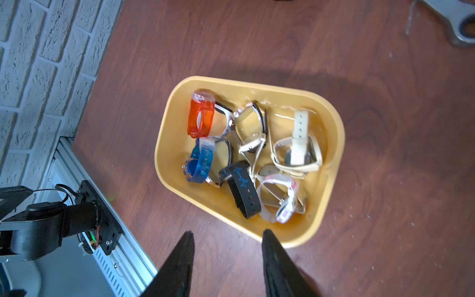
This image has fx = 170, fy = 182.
To point straight at the storage box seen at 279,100, the robot's hand shifts in its camera picture up.
The lateral offset of the storage box from the gripper fingertips is six centimetres to the right.
The depth of the watch seen at 235,174 is twenty-one centimetres.
The distance between the camera and the storage box comes out to twenty-one centimetres.
